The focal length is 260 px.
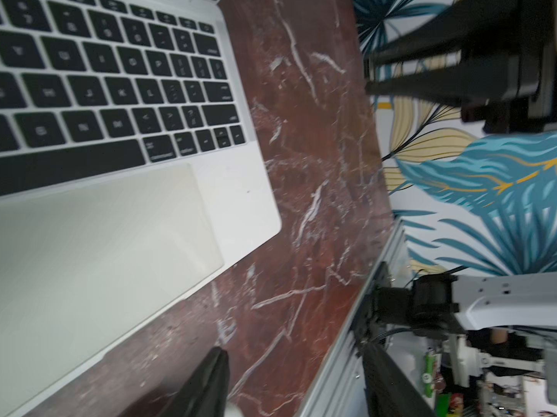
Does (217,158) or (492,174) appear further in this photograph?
(492,174)

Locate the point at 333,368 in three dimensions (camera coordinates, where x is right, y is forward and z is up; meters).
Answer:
(0.078, 0.361, -0.213)

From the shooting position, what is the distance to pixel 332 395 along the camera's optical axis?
0.350 metres

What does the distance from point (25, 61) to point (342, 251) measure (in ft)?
1.270

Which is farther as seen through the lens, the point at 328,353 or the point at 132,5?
the point at 328,353

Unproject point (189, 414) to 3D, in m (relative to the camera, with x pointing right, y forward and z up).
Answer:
(-0.022, 0.066, -0.048)

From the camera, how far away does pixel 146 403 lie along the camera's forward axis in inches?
7.00

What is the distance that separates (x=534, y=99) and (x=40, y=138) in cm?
26.9

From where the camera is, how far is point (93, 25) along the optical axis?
167mm

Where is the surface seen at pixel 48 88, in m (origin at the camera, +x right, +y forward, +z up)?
(-0.123, 0.148, 0.061)

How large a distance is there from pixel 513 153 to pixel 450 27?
56.7 cm

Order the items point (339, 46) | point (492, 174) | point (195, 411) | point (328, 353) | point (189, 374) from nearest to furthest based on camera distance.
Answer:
point (195, 411) < point (189, 374) < point (328, 353) < point (339, 46) < point (492, 174)

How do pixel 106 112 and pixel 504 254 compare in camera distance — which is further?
pixel 504 254

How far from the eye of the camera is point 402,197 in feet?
2.291

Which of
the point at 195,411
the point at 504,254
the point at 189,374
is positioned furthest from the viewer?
the point at 504,254

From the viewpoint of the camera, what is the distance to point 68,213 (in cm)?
15.0

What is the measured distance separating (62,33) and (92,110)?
4.0 cm

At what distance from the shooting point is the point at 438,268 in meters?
0.713

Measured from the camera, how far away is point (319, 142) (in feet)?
1.282

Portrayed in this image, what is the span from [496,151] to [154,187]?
0.682 metres

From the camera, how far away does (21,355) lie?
131 mm

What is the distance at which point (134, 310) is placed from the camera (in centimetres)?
17.0

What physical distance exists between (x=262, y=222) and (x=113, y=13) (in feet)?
0.603
